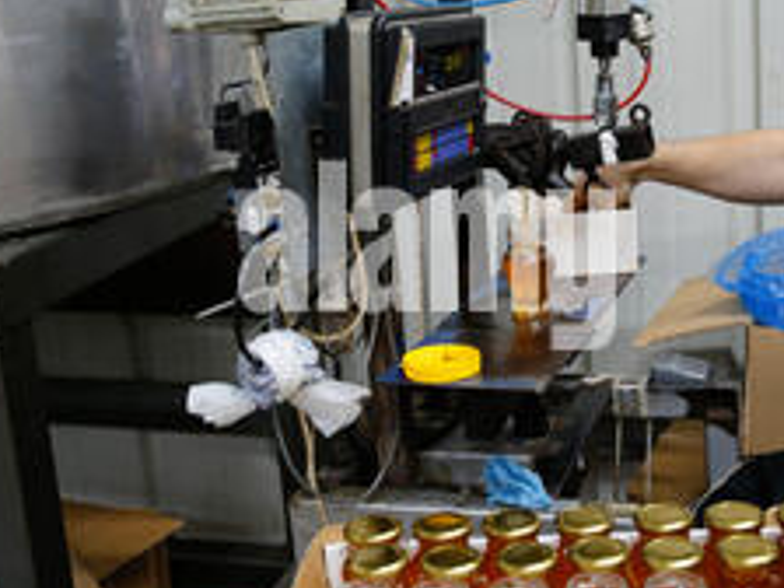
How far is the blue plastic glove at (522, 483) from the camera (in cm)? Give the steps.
Endpoints: (484, 496), (551, 496)
Actual size ~ 9.2 cm
Apparent size = 551 - 484 = 67 px
Focal length ~ 1080 px
Distance from the camera = focal length * actual size / apparent size = 1080 * 9.2 / 67 = 148.3 cm
